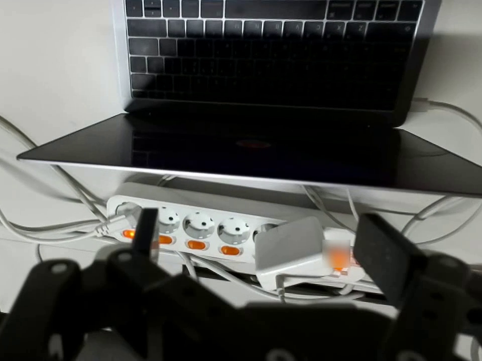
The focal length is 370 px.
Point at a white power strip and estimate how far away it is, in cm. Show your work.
Position in the image: (214, 221)
Endpoints: (224, 263), (234, 197)
Size in the image = √((234 - 224)² + (263 - 197)²) = 67 px
Physical size ≈ 8.5 cm
Depth = focal length · physical size / size in the image = 370 · 8.5 / 67 = 46.9 cm
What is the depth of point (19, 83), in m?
0.44
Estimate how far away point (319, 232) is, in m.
0.37
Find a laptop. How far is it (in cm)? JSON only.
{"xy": [267, 83], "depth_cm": 38.1}
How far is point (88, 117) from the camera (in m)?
0.44
